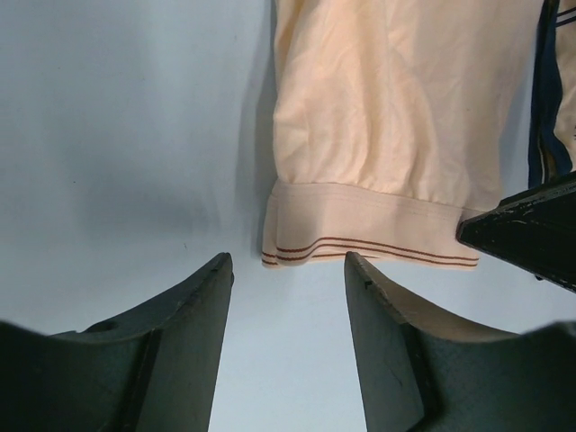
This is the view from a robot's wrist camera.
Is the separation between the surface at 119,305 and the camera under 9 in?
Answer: Yes.
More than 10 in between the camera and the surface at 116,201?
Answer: No.
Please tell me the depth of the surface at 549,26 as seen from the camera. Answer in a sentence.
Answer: The camera is 9.4 in from the surface at 549,26.
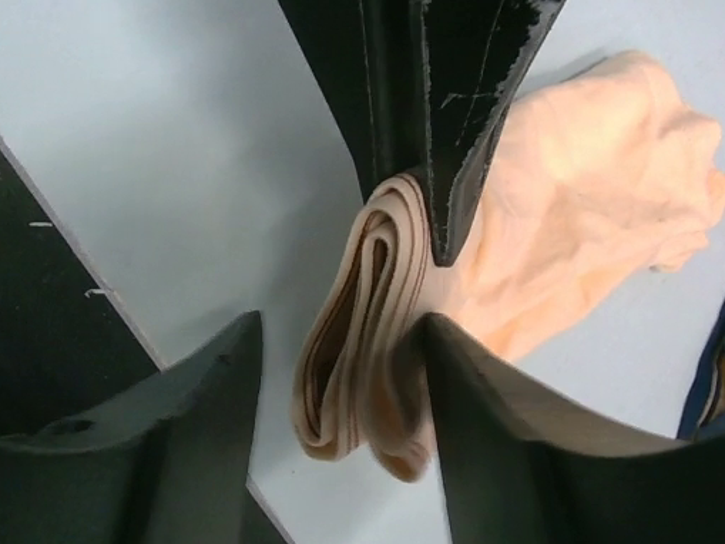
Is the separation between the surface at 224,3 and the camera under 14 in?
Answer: Yes.
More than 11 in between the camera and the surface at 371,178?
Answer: No.
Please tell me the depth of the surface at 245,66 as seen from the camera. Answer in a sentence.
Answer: The camera is 7.0 in from the surface at 245,66.
